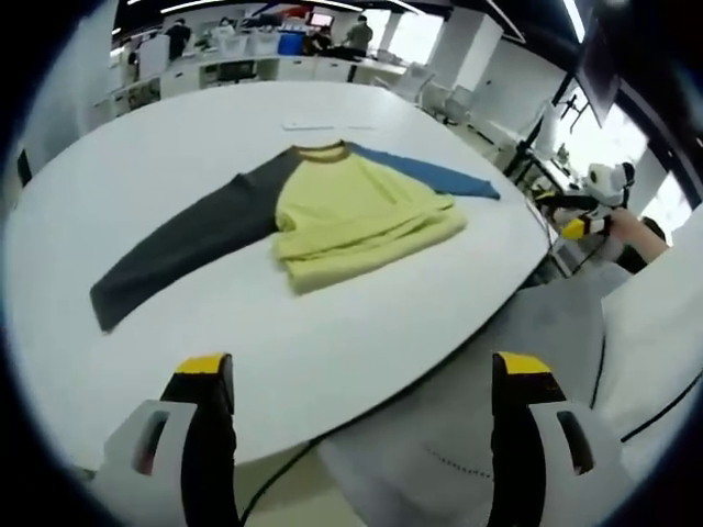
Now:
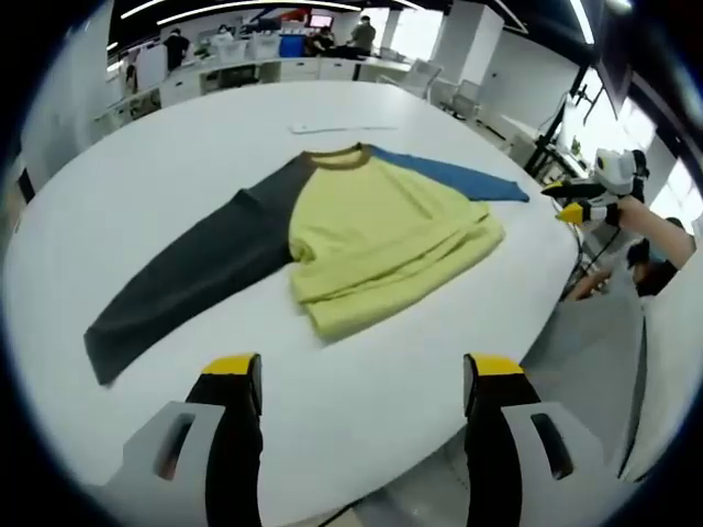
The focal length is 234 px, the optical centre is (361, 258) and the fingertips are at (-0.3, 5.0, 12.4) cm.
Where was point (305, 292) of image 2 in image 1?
[284, 252]
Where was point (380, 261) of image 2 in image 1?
[348, 234]
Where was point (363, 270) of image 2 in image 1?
[333, 239]
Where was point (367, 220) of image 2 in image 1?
[341, 202]
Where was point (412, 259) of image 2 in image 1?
[375, 234]
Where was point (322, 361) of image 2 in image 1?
[295, 311]
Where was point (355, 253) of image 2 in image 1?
[327, 226]
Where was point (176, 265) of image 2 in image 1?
[180, 231]
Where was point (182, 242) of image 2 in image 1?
[187, 213]
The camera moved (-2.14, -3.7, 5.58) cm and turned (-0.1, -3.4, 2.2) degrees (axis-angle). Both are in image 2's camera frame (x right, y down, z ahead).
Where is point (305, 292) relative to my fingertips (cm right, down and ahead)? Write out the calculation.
Match in image 1: (284, 252)
Lens distortion: small
With the camera's turn undone = (284, 252) rotated by (0.1, 3.4, -2.2) degrees = (299, 254)
Shift in y = 254 - 292 = -38 px
Pixels from centre = 254 - 258 = -4 px
Depth = (focal length * move down - pixels from centre * move ahead) / shift = (234 * (-3.7) - (-4) * 5.58) / (-38) = (-865.8 - (-22.32)) / (-38) = -843.48 / (-38) = 22.2 cm
Right of the camera = (x - centre x) * depth / focal length = (305 - 361) * 22.2 / 234 = -5.3 cm
Down from the camera = (y - centre y) * depth / focal length = (292 - 258) * 22.2 / 234 = 3.2 cm
From the fingertips = (right, down, depth) - fingertips = (-5.3, 3.2, 22.2) - (-0.3, 5.0, 12.4) = (-5.0, -1.8, 9.8) cm
Is that point where the fingertips would close? no
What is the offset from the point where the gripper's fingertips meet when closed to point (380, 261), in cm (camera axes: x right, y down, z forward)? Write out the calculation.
Match in image 1: (348, 234)
Lens distortion: small
With the camera's turn undone = (348, 234) rotated by (0.1, 3.4, -2.2) degrees = (361, 234)
Shift in y = 234 - 261 = -27 px
Pixels from centre = 234 - 258 = -24 px
Depth = (focal length * move down - pixels from centre * move ahead) / shift = (234 * (-3.7) - (-24) * 5.58) / (-27) = (-865.8 - (-133.92)) / (-27) = -731.88 / (-27) = 27.1 cm
Right of the camera = (x - centre x) * depth / focal length = (380 - 361) * 27.1 / 234 = 2.2 cm
Down from the camera = (y - centre y) * depth / focal length = (261 - 258) * 27.1 / 234 = 0.3 cm
From the fingertips = (right, down, depth) - fingertips = (2.2, 0.3, 27.1) - (-0.3, 5.0, 12.4) = (2.5, -4.7, 14.7) cm
Is that point where the fingertips would close? no
